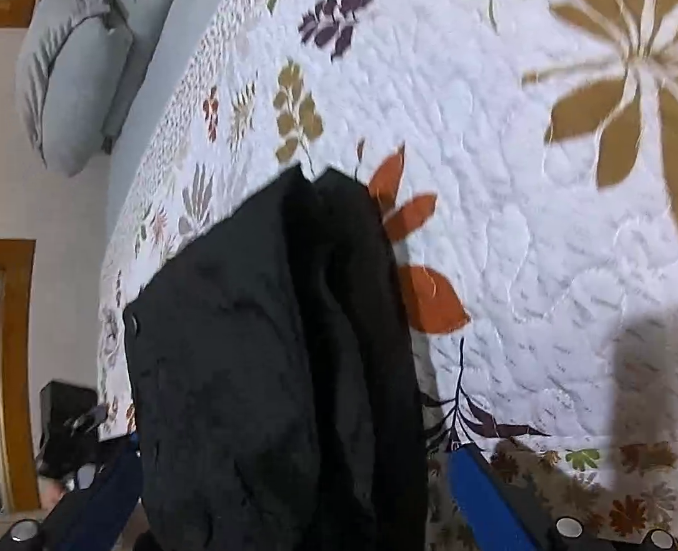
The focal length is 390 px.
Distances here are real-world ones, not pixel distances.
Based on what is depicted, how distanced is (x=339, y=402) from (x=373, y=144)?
0.146m

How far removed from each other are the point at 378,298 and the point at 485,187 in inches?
2.67

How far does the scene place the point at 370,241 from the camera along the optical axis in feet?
0.560

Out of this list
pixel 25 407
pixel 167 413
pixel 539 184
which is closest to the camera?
pixel 539 184

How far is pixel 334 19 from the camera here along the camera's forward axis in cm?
25.3

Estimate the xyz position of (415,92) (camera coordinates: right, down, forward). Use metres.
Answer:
(0.043, -0.099, 0.188)

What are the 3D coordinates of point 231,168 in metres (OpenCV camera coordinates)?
(-0.114, -0.121, 0.401)

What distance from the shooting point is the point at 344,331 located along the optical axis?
0.466 feet

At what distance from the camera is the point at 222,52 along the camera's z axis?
481mm

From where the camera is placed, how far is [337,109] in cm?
24.3

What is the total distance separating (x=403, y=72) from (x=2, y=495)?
6.726ft

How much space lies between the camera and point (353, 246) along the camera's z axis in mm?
169

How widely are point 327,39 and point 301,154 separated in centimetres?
9.9

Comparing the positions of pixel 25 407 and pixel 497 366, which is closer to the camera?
pixel 497 366

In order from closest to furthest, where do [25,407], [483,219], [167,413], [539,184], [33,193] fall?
[539,184], [483,219], [167,413], [25,407], [33,193]

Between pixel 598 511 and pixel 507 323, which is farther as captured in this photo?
pixel 507 323

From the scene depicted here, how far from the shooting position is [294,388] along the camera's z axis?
134 millimetres

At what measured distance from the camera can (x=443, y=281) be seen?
0.163 metres

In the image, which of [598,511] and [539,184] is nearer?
[598,511]

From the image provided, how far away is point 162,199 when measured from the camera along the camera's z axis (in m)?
0.654

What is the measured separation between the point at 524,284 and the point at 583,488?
80 mm

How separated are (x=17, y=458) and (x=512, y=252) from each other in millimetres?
1978

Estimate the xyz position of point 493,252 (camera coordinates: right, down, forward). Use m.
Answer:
(0.064, -0.011, 0.150)
